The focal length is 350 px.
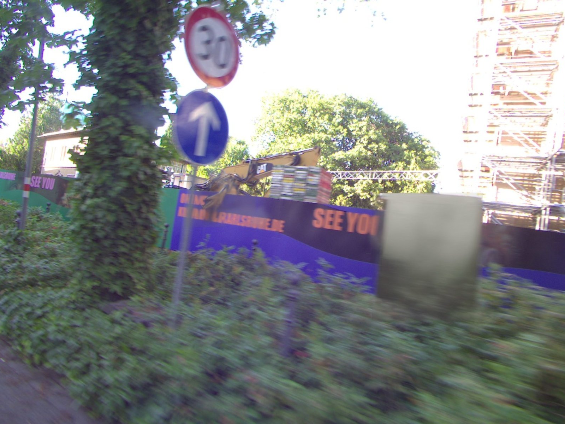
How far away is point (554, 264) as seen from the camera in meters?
5.09

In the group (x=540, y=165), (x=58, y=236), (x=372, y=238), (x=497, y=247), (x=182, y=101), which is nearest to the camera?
(x=182, y=101)

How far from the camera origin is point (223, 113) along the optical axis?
2997 millimetres

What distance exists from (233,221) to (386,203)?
41253 millimetres

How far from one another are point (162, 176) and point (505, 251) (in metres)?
5.15

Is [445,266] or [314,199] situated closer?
[445,266]

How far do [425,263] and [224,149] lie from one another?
4.20 meters

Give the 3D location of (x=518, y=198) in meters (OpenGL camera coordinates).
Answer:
(11.30, 0.63, -16.21)

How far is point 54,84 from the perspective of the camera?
342cm

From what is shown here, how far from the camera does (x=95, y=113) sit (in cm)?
375

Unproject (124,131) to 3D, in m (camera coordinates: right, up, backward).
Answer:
(-1.67, 0.82, -3.81)

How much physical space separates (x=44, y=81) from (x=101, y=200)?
3.72ft

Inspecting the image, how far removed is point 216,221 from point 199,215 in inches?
23.2

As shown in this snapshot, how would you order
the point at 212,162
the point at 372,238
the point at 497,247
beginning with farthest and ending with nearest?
the point at 372,238, the point at 497,247, the point at 212,162

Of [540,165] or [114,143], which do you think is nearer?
[114,143]

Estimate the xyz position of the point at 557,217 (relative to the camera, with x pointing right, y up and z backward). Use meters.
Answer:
(12.52, -0.24, -15.32)

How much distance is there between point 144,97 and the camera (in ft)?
12.5

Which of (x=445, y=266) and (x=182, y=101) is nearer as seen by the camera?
(x=182, y=101)

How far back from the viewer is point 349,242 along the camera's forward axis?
20.8 ft

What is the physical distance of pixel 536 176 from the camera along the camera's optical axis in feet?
52.5

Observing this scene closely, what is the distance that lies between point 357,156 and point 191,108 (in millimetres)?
36657

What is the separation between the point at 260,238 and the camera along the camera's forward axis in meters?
7.24

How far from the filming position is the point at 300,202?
6.87 meters
